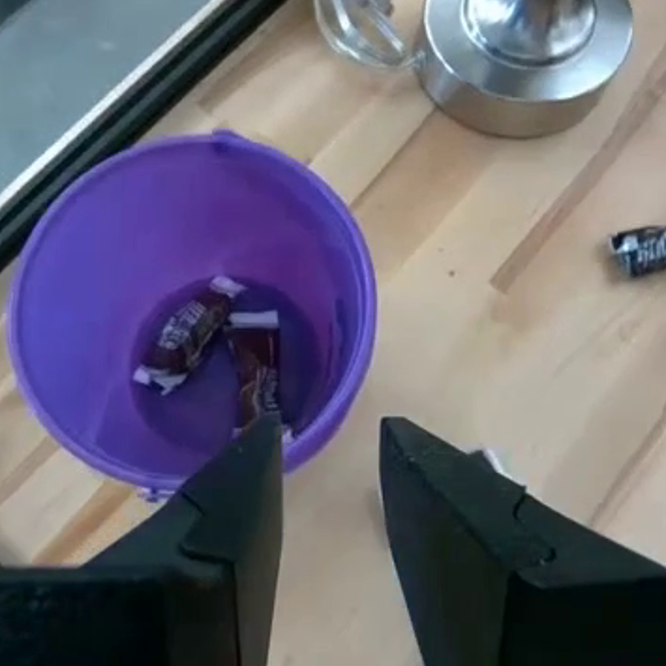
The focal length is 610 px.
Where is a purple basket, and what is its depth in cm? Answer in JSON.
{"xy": [199, 209], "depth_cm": 30.2}
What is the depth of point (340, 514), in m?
0.32
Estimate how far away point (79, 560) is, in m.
0.32
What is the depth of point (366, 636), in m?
0.31
